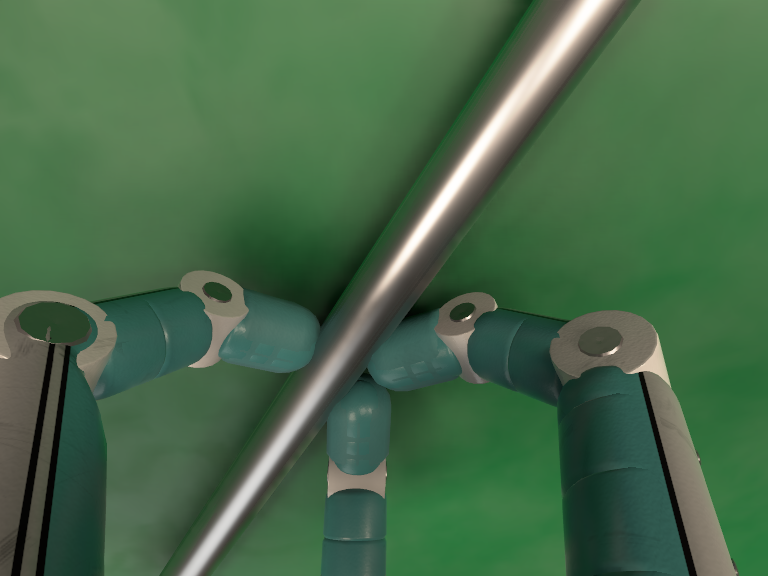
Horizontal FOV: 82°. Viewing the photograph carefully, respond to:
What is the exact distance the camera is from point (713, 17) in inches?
3.76

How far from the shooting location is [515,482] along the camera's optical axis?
16.8 cm

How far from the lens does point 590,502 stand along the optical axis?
5.7 centimetres

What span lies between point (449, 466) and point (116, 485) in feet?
0.395

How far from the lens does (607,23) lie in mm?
75

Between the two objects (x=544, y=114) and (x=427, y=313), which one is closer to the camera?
(x=544, y=114)

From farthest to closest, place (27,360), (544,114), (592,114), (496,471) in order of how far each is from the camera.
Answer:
(496,471) → (592,114) → (544,114) → (27,360)

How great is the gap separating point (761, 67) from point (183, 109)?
13.2 cm

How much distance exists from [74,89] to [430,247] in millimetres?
85

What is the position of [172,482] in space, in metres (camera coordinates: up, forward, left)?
(-0.070, 0.159, 0.076)

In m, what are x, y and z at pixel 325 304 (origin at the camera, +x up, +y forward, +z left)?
(-0.005, 0.126, 0.017)

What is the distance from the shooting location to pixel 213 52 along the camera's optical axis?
94mm

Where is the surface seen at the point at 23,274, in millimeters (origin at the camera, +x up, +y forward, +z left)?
(4, 117, 96)

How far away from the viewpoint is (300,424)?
118 mm

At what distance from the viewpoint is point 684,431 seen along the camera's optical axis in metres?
0.063

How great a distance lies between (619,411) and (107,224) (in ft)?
0.392

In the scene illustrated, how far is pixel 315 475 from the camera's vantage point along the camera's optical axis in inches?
6.33

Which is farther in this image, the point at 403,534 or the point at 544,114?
the point at 403,534

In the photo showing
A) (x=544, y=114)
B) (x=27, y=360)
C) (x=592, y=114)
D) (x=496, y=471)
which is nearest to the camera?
(x=27, y=360)

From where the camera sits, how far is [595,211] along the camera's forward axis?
4.57 inches

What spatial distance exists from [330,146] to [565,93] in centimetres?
5.2

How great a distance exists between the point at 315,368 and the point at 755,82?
0.409ft

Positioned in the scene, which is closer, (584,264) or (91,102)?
(91,102)
